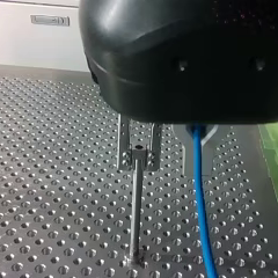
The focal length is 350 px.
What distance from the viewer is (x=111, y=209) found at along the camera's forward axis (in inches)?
15.03

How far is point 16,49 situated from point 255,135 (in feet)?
2.971

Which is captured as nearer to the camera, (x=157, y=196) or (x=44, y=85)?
(x=157, y=196)

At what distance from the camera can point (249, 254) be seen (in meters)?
0.334

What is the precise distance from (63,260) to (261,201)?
0.226m

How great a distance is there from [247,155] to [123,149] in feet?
0.902

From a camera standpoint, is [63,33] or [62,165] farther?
[63,33]

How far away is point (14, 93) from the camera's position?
2.044 feet

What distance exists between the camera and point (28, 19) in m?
1.135

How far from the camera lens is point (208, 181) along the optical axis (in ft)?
1.405

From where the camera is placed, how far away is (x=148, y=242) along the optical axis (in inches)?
13.45

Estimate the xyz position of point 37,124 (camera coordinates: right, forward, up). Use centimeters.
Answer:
(-14.7, 53.4, 2.1)

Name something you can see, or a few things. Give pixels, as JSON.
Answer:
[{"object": "blue cable", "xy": [200, 203]}]

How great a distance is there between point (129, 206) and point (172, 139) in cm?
15.3

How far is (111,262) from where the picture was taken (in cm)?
32.1

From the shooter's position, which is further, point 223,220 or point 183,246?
point 223,220

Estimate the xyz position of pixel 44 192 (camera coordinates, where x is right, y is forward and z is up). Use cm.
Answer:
(-10.4, 40.2, -6.0)

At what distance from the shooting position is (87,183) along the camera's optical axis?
41.9 cm
